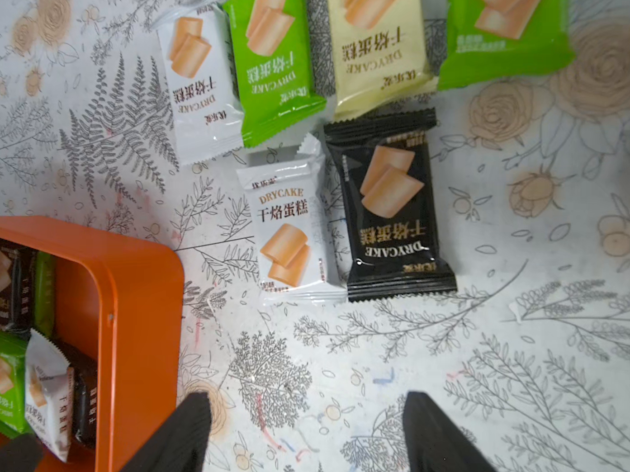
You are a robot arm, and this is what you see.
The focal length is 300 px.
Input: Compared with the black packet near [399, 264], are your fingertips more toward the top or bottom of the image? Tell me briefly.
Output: The fingertips are closer to the bottom edge than the black packet near [399, 264].
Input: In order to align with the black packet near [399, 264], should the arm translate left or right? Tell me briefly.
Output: My answer: right.
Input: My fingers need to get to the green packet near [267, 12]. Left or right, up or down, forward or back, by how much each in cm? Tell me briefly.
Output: 2.3 cm to the left, 11.5 cm up and 13.5 cm forward in the hand's frame.
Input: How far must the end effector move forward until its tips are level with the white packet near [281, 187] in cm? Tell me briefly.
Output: It's 10.0 cm.
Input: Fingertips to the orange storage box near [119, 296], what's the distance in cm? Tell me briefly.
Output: roughly 13.0 cm
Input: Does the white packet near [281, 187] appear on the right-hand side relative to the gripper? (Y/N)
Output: N
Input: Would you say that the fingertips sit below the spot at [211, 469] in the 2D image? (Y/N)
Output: N.
